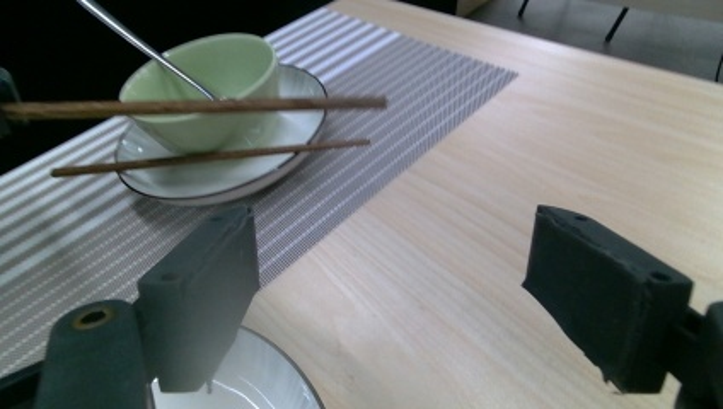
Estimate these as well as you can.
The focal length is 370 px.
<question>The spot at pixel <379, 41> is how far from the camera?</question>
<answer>Around 42.7 centimetres.</answer>
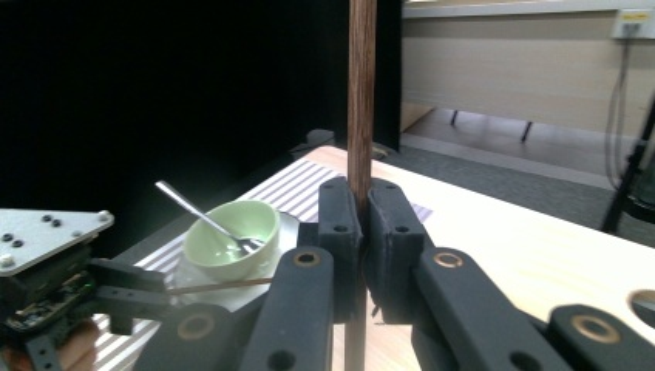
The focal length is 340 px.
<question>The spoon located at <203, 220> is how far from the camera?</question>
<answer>Around 45.0 centimetres.</answer>
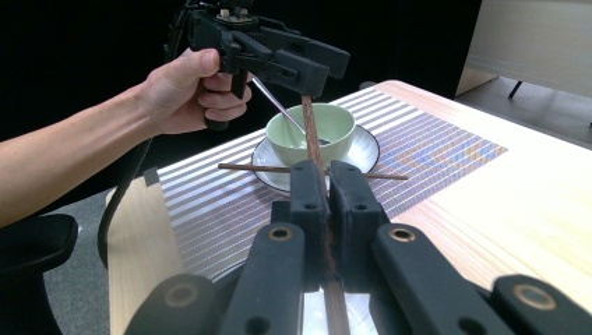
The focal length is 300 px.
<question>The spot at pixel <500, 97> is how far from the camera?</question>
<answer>Around 182.1 centimetres.</answer>
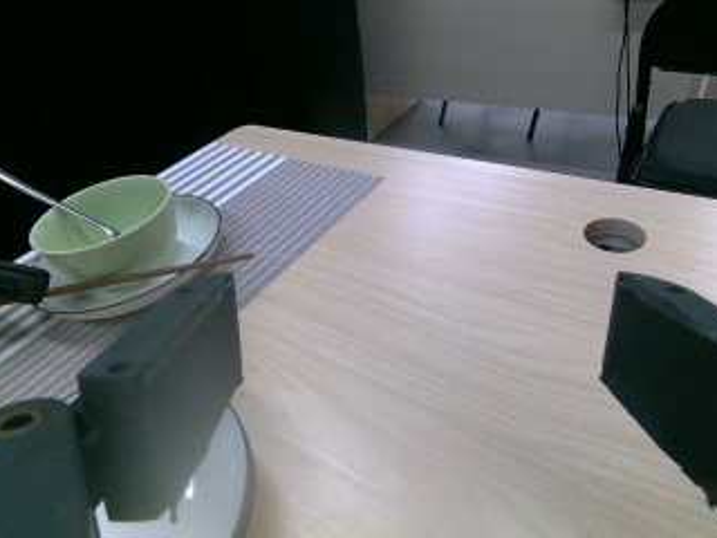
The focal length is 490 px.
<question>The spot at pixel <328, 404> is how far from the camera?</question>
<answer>Around 32.9 centimetres.</answer>
